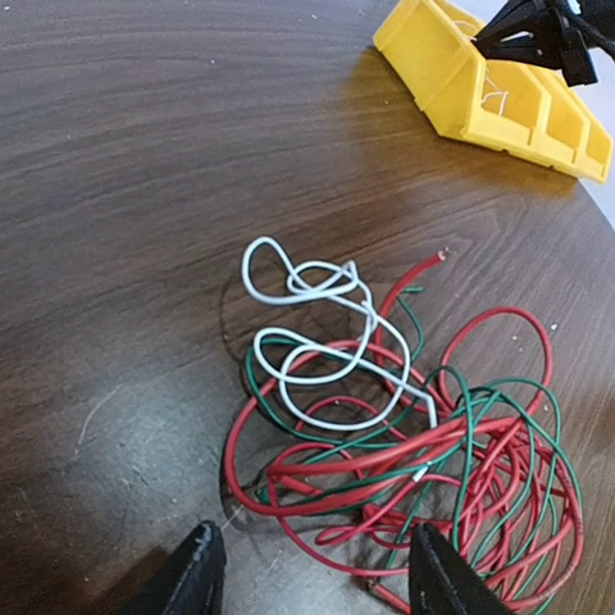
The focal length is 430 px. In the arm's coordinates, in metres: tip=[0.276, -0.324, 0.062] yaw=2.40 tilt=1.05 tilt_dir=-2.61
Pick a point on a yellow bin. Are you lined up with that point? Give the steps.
Yellow bin: at (515, 108)
Spot straight below the gripper: (248, 546)
Offset right in the image ~ 0.220 m
Offset up in the image ~ 0.368 m
Image right, in the arm's axes = (cos(yaw), sin(yaw)) = (cos(2.40), sin(2.40)) = (-0.737, 0.675)
Image up, in the arm's axes = (-sin(yaw), cos(yaw)) = (-0.675, -0.737)
Move = offset right * image right + offset up * image up = 0.220 * (-0.737, 0.675) + 0.368 * (-0.675, -0.737) = (-0.411, -0.123) m
New position = tip + move = (0.276, -0.324) + (-0.411, -0.123) = (-0.135, -0.447) m
Distance to move = sqrt((-0.411)**2 + (-0.123)**2) = 0.429 m
Lined up (within 0.02 m)? 0.429 >= 0.02, so no
